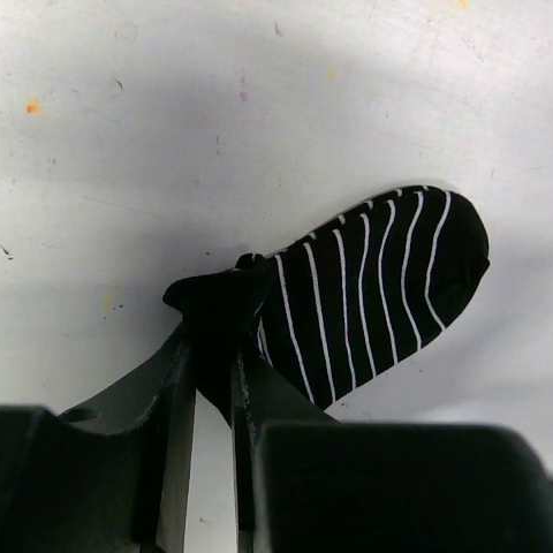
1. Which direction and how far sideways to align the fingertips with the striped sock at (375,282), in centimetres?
6.1 cm to the right.
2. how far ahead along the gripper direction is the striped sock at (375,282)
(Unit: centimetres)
3.1 cm.
